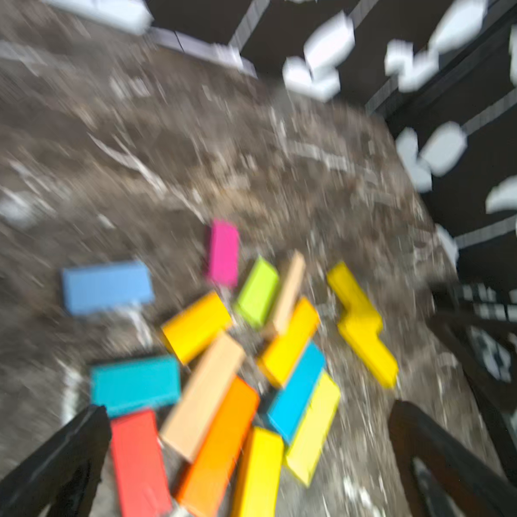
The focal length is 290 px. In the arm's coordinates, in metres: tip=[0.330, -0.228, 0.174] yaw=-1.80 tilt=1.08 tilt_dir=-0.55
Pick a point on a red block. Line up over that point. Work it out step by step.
Red block: pixel (135, 446)
Going straight down, the gripper lands at: (140, 423)
Error right in the image ≈ -0.001 m
Error up in the image ≈ -0.014 m
Image right, in the arm's axes = (cos(yaw), sin(yaw)) = (cos(-1.80), sin(-1.80)) = (-0.227, -0.974)
Image up, in the arm's axes = (-sin(yaw), cos(yaw)) = (0.974, -0.227)
Move = error right × image right + error up × image up = -0.001 × (-0.227, -0.974) + (-0.014) × (0.974, -0.227) = (-0.013, 0.004) m
Target = tip + move = (0.330, -0.228) + (-0.013, 0.004) = (0.317, -0.224) m
Distance to move = √((-0.013)² + 0.004²) = 0.014 m
Lined up before moving (within 0.02 m)? 0.014 < 0.02, so yes
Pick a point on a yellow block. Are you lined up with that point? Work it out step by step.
Yellow block: pixel (313, 428)
Going straight down, the gripper lands at: (140, 423)
Error right in the image ≈ 0.161 m
Error up in the image ≈ -0.004 m
Image right, in the arm's axes = (cos(yaw), sin(yaw)) = (cos(-1.80), sin(-1.80)) = (-0.227, -0.974)
Image up, in the arm's axes = (-sin(yaw), cos(yaw)) = (0.974, -0.227)
Move = error right × image right + error up × image up = 0.161 × (-0.227, -0.974) + (-0.004) × (0.974, -0.227) = (-0.040, -0.156) m
Target = tip + move = (0.330, -0.228) + (-0.040, -0.156) = (0.290, -0.384) m
Distance to move = √((-0.040)² + (-0.156)²) = 0.161 m
Lined up (within 0.02 m)? 0.161 ≥ 0.02, so no
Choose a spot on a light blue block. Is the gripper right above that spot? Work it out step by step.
Light blue block: pixel (288, 408)
Going straight down, the gripper lands at: (140, 423)
Error right in the image ≈ 0.132 m
Error up in the image ≈ 0.011 m
Image right, in the arm's axes = (cos(yaw), sin(yaw)) = (cos(-1.80), sin(-1.80)) = (-0.227, -0.974)
Image up, in the arm's axes = (-sin(yaw), cos(yaw)) = (0.974, -0.227)
Move = error right × image right + error up × image up = 0.132 × (-0.227, -0.974) + 0.011 × (0.974, -0.227) = (-0.019, -0.131) m
Target = tip + move = (0.330, -0.228) + (-0.019, -0.131) = (0.311, -0.359) m
Distance to move = √((-0.019)² + (-0.131)²) = 0.132 m
Lined up (within 0.02 m)? 0.132 ≥ 0.02, so no
